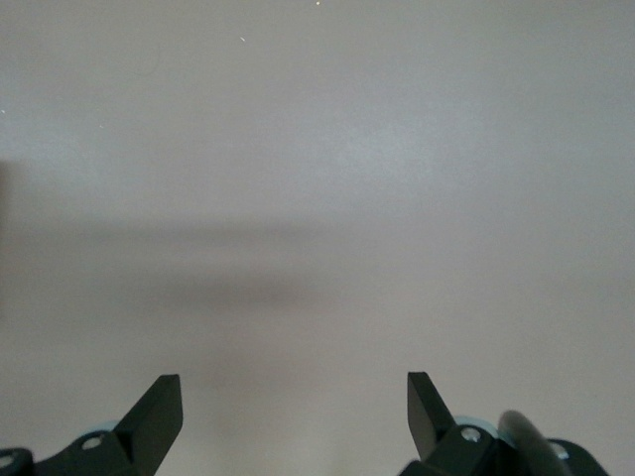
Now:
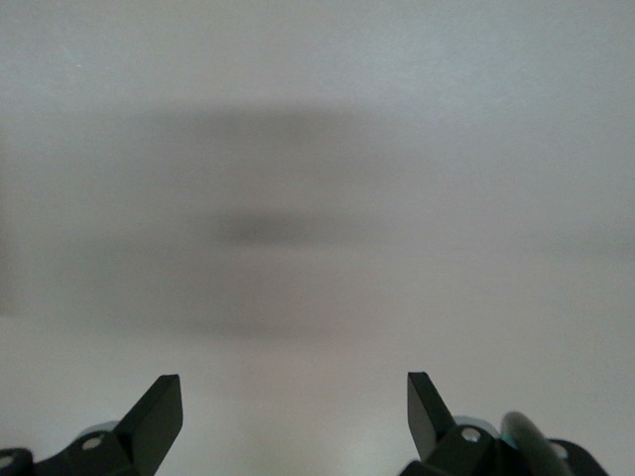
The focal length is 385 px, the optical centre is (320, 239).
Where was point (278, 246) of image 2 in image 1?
[240, 249]
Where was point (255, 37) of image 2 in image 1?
[225, 105]
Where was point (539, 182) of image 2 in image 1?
[417, 195]
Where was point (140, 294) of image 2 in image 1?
[130, 294]
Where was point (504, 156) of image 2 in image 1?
[392, 178]
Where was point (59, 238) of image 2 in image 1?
[68, 250]
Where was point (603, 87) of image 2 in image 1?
[445, 134]
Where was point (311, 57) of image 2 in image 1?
[261, 117]
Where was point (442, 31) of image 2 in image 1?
[343, 102]
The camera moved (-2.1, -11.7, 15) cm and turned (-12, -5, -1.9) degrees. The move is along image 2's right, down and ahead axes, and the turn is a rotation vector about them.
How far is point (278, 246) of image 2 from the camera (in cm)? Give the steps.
Match in image 1: (240, 249)
Lens distortion: small
Corrected for the turn = (240, 249) rotated by (12, 5, 1.9) degrees = (275, 166)
Shift in y = 166 - 246 = -80 px
Pixels from centre = 166 - 239 = -73 px
Depth = (focal length * move down - pixels from centre * move ahead) / shift = (385 * (-11.7) - (-73) * 15) / (-80) = (-4504.5 - (-1095)) / (-80) = -3409.5 / (-80) = 42.6 cm
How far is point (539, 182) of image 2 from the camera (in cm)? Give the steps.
Match in image 1: (417, 195)
Lens distortion: small
Corrected for the turn = (417, 195) rotated by (12, 5, 1.9) degrees = (462, 112)
Shift in x = 462 - 539 = -77 px
Pixels from centre = 462 - 320 = 142 px
Depth = (focal length * move right - pixels from centre * move ahead) / shift = (385 * (-2.1) - 142 * 15) / (-77) = (-808.5 - 2130) / (-77) = -2938.5 / (-77) = 38.2 cm
